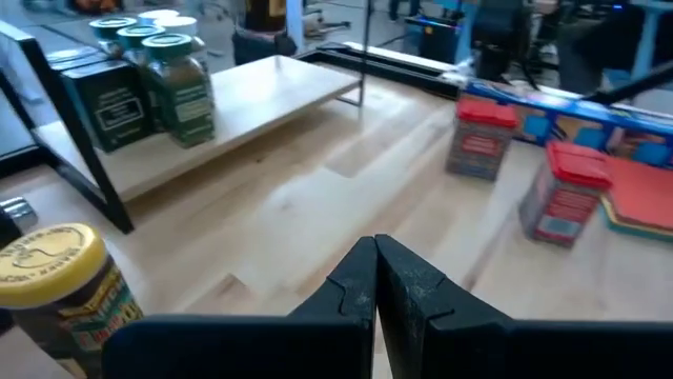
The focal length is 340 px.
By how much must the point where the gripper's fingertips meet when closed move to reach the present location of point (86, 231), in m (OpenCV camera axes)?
(-0.147, 0.002, 0.074)

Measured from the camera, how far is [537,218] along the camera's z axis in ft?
1.070

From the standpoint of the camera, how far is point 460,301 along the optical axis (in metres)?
0.064

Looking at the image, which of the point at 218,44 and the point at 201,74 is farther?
the point at 218,44

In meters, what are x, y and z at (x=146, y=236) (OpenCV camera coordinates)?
(-0.187, 0.043, 0.330)

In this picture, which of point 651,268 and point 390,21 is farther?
point 390,21

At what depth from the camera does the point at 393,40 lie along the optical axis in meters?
3.324

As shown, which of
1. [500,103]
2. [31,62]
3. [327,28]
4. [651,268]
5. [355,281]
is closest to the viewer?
[355,281]

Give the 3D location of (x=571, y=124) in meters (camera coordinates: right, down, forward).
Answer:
(0.315, -0.091, 0.457)

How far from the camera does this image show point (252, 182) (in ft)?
1.323

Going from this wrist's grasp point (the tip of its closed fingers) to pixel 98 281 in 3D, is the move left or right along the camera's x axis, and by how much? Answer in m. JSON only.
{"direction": "left", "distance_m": 0.137}

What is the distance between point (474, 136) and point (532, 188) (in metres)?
0.084

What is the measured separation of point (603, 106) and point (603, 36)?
1.932 metres

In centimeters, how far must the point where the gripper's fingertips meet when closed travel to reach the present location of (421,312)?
4.9

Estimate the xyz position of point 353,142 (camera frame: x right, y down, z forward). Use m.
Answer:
(0.021, -0.070, 0.486)

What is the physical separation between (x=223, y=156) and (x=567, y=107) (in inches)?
18.43

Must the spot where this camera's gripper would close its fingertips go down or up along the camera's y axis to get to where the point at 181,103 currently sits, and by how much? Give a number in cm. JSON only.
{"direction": "up", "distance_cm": 10.9}

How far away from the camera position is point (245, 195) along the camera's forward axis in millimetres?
385

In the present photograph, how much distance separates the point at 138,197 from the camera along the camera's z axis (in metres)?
0.373

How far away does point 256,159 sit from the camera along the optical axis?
1.453 ft

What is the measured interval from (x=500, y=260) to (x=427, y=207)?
9.2cm

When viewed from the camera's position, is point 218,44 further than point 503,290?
Yes

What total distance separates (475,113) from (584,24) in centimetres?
227.7

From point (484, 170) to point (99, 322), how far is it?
393 mm

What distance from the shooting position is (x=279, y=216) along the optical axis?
35.9 cm

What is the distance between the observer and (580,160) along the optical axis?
0.307 m

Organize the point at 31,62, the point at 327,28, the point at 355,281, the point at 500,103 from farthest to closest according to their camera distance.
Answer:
1. the point at 327,28
2. the point at 500,103
3. the point at 31,62
4. the point at 355,281
